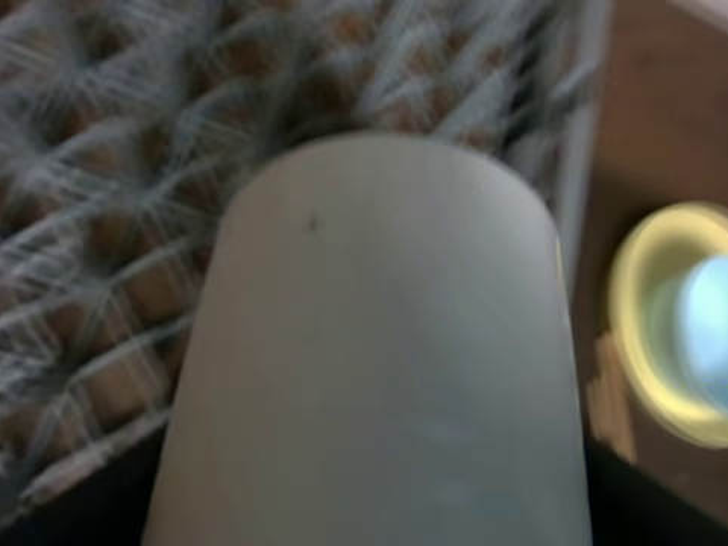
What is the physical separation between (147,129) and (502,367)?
28.2 centimetres

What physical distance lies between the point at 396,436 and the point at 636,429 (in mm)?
367

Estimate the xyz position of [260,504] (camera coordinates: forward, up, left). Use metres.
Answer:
(0.060, -0.028, 0.013)

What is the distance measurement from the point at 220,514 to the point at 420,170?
5.6 centimetres

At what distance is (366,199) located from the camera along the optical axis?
2.97 inches

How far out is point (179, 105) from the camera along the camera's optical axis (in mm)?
297

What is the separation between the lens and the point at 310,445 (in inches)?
2.42

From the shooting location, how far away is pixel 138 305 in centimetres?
27.5

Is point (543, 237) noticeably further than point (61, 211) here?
No

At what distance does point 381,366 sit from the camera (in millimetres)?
65

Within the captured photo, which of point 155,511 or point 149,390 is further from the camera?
point 149,390

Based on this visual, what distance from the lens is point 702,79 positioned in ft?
1.546

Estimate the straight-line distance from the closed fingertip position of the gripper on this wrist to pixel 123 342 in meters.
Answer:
0.214

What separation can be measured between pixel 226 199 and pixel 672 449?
368 mm

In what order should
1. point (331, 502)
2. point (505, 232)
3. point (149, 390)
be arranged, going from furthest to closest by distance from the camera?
1. point (149, 390)
2. point (505, 232)
3. point (331, 502)

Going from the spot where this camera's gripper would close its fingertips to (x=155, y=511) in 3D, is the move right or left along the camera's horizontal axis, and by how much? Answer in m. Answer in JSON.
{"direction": "left", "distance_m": 0.032}

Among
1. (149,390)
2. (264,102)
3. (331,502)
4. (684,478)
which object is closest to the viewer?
(331,502)

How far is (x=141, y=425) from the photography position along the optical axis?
0.863 ft

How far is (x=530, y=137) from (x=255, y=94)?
177 millimetres

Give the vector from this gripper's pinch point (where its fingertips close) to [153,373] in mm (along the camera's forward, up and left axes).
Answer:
(174, -21, 115)

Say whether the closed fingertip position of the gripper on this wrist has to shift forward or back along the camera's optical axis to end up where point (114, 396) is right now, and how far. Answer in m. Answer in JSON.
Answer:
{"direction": "forward", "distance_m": 0.169}

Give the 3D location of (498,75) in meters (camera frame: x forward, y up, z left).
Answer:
(0.376, 0.152, -0.104)

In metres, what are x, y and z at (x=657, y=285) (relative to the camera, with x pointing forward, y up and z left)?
(0.386, -0.010, -0.236)

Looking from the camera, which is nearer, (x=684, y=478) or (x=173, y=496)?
(x=173, y=496)

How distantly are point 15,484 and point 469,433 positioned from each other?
0.260 m

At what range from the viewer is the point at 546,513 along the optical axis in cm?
6.3

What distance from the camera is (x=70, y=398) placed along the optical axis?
251 mm
